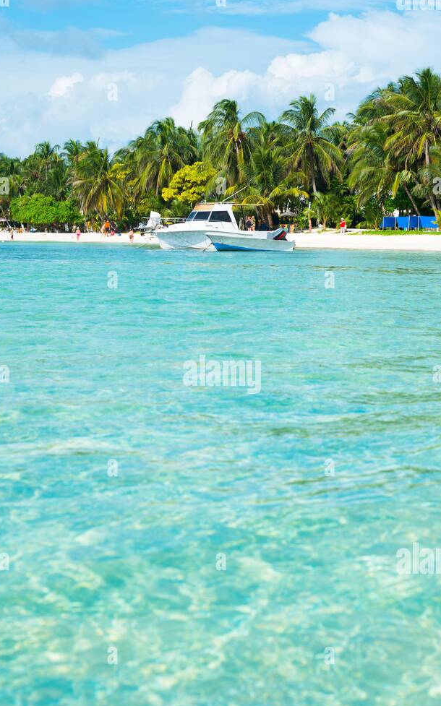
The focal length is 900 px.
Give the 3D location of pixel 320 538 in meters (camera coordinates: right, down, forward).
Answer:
(0.63, 1.17, 5.59)

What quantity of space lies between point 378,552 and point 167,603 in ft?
4.65

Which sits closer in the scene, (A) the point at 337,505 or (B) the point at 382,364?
(A) the point at 337,505

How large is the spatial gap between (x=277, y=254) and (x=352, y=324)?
113 feet

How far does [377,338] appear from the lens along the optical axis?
14.8 metres

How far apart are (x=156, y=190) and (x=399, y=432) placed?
7220 centimetres

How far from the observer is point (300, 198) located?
67265mm

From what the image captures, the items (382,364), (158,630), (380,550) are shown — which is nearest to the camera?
(158,630)

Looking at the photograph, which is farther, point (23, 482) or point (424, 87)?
point (424, 87)

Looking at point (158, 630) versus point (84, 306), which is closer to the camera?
point (158, 630)

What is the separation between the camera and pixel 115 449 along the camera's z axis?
24.9 feet

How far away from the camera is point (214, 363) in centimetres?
1224

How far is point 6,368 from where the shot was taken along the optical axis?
11.7 m

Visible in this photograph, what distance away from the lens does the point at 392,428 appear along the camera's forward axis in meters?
8.31

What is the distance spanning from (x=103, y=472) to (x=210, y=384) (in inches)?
147

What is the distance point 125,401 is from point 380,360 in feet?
14.1

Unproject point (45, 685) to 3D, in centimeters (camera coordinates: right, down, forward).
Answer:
(-78, 148, 392)

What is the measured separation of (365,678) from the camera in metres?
3.97

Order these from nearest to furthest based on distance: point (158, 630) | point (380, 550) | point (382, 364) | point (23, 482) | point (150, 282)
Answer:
point (158, 630) → point (380, 550) → point (23, 482) → point (382, 364) → point (150, 282)

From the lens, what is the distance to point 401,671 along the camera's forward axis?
4.01 meters

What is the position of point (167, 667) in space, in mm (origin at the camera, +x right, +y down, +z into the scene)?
(-248, 1464, 4094)

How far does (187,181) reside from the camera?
237 feet

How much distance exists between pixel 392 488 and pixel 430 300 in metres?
16.1
